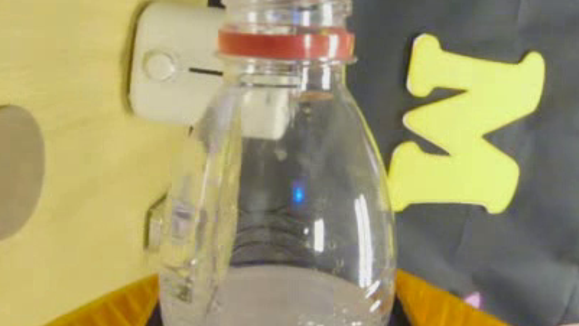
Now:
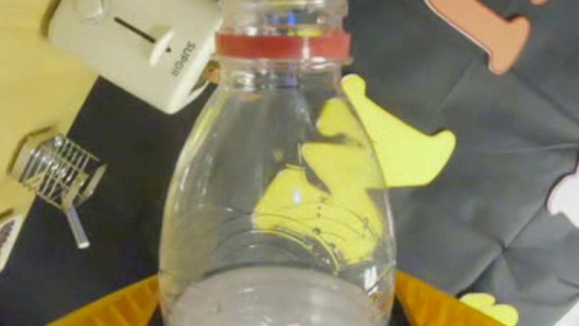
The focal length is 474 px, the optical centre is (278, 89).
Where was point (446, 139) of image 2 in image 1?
[534, 60]
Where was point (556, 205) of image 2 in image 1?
out of view
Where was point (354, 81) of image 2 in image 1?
[425, 40]
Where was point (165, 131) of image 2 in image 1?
hidden
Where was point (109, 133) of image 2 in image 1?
hidden
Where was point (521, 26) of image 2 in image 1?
out of view
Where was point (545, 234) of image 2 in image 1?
out of view
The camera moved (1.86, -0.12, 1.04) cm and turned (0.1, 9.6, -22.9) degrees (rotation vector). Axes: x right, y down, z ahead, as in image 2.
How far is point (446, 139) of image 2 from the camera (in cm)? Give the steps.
In image 1: (534, 60)
Lens distortion: too large to triangulate
Estimated depth ~ 87.0 cm
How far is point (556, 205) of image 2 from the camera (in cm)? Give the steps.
In image 1: out of view, so can't triangulate
Estimated depth ~ 95.2 cm
